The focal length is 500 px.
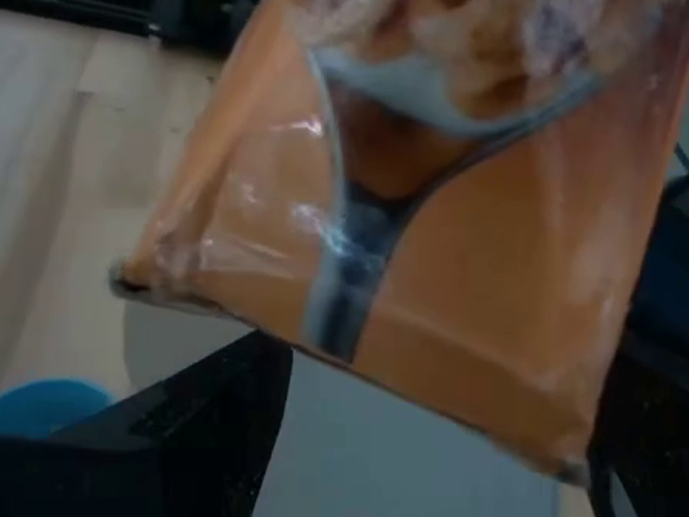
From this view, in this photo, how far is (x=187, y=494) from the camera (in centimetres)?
6.6

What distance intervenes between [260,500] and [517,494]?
20.3 cm

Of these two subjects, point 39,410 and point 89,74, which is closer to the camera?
point 39,410

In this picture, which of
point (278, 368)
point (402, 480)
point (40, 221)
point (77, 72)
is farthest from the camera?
point (77, 72)

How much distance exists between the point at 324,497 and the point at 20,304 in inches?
10.68

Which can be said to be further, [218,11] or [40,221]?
[218,11]

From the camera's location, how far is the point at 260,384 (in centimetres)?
8.9

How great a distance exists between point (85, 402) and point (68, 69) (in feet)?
1.412

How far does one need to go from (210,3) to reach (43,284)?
1.287 feet

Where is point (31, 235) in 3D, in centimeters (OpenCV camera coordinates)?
(-25.8, -1.9, 44.0)

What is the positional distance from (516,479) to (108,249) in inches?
15.52

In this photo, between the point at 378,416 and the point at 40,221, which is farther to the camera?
the point at 40,221

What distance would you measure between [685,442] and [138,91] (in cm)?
61.5

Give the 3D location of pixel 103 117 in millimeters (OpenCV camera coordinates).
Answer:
(-247, -146, 541)

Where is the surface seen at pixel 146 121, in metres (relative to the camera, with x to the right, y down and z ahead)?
(-0.208, -0.145, 0.551)

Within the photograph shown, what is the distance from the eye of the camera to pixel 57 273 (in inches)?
16.65

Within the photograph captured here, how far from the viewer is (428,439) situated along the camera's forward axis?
400mm

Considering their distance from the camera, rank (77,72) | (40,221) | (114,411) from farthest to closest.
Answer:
(77,72) → (40,221) → (114,411)

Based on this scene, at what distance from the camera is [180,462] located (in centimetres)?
6.4

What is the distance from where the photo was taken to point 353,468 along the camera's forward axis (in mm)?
376

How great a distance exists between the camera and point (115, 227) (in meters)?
0.462

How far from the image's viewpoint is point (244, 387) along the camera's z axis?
0.082 m

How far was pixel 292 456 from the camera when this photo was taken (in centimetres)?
37.1
